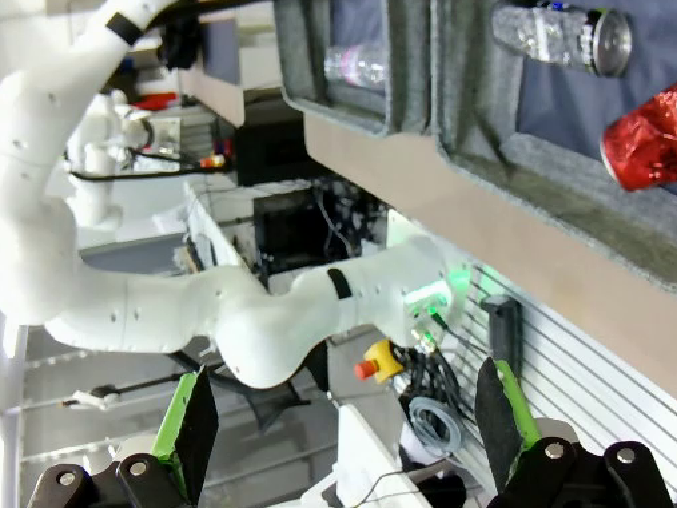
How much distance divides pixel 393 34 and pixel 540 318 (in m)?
0.432

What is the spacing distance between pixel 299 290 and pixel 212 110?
1.559 m

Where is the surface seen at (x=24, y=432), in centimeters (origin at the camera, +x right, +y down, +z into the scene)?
(-231.8, 134.9, 296.0)

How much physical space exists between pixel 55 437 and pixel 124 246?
188.2 cm

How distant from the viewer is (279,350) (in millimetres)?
660

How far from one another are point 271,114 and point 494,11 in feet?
4.995

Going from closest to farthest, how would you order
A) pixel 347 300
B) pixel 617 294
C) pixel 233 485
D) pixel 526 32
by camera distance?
pixel 526 32
pixel 617 294
pixel 347 300
pixel 233 485

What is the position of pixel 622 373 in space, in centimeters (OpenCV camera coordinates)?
(35.3, 14.7, 52.4)

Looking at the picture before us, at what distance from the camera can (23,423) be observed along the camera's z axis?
9.924 feet

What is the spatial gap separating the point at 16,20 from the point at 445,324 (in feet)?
15.544

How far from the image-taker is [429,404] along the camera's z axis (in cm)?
84.9

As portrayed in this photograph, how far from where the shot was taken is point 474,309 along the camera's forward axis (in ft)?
2.527

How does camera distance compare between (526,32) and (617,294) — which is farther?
(617,294)

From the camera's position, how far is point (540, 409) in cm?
67.6

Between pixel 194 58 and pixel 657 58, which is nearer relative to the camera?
pixel 657 58

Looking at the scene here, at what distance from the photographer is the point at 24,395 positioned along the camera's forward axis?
10.670ft

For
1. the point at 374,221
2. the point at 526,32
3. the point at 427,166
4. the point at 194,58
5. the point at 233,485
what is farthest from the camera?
the point at 233,485

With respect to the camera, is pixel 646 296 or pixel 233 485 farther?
pixel 233 485

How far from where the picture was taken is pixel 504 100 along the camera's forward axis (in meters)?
0.423

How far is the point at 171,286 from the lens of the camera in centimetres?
66.6

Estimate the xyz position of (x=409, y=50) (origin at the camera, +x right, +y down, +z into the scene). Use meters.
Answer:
(0.076, -0.212, 0.480)

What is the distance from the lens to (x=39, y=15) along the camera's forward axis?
3.567 metres

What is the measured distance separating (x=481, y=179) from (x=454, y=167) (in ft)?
0.109
